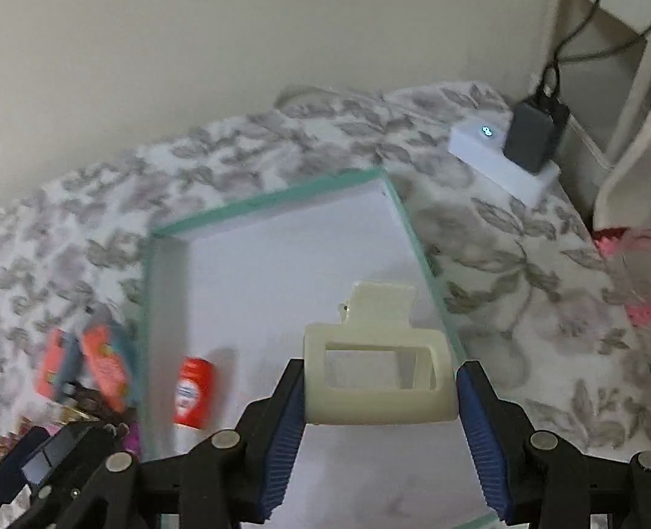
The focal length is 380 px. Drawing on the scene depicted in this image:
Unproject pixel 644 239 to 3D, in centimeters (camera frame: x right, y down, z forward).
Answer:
(31.5, -2.7, 27.3)

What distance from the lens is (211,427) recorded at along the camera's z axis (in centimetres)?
25.4

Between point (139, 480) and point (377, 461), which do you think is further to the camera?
point (377, 461)

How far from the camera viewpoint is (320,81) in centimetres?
47.0

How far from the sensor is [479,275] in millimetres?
291

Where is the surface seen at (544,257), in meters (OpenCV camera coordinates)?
(0.191, -0.007, 0.290)

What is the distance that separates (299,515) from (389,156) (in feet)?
1.12

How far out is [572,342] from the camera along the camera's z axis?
244 mm

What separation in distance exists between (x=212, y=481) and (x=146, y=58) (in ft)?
1.68

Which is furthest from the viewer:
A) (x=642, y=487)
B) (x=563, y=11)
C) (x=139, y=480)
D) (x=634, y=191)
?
(x=563, y=11)

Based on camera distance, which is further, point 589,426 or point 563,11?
point 563,11

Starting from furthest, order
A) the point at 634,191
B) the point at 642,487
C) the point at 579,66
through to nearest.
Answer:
1. the point at 579,66
2. the point at 634,191
3. the point at 642,487

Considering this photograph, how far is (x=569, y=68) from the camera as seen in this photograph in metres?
0.43

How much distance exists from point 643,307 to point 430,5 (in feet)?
1.41

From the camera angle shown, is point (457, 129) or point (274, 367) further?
point (457, 129)

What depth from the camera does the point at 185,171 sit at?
41.9 centimetres

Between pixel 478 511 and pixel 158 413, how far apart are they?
0.24 meters

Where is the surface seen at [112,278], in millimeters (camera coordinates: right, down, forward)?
(-227, 14, 352)

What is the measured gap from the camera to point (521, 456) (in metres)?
0.07

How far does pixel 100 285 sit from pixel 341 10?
1.385ft

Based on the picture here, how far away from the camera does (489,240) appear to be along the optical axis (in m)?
0.31

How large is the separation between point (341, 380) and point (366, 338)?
119 mm

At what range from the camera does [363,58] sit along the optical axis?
1.459ft
